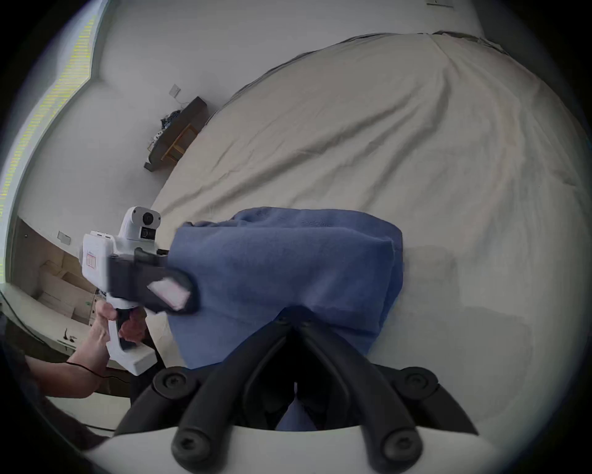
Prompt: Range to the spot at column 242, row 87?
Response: Roughly 103.9 centimetres.

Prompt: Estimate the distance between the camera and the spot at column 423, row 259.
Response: It's 10.0 centimetres away.

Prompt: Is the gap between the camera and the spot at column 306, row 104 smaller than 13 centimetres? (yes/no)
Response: no

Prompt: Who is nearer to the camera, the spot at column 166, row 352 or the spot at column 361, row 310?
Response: The nearer one is the spot at column 361, row 310.

